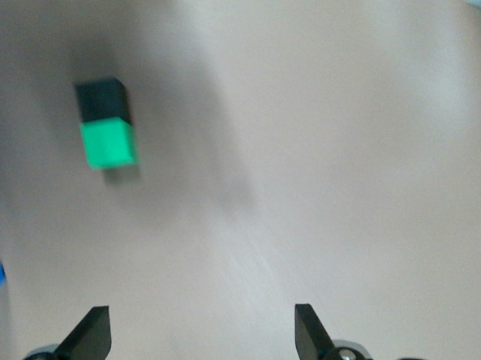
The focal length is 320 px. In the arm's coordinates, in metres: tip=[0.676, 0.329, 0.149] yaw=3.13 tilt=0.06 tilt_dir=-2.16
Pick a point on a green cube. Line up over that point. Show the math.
Green cube: pixel (109, 138)
Where the gripper would land: (205, 248)
Offset right in the image ~ -0.076 m
Offset up in the image ~ 0.102 m
Image right, in the arm's axes = (cos(yaw), sin(yaw)) = (cos(3.13), sin(3.13)) = (-1.000, 0.012)
Image up, in the arm's axes = (-sin(yaw), cos(yaw)) = (-0.012, -1.000)
Move = offset right * image right + offset up * image up = -0.076 * (-1.000, 0.012) + 0.102 * (-0.012, -1.000) = (0.075, -0.103) m
Target = tip + move = (0.676, 0.329) + (0.075, -0.103) = (0.751, 0.226) m
Distance to move = sqrt(0.075**2 + (-0.103)**2) = 0.127 m
Lined up before the move (within 0.02 m)? 0.127 >= 0.02, so no
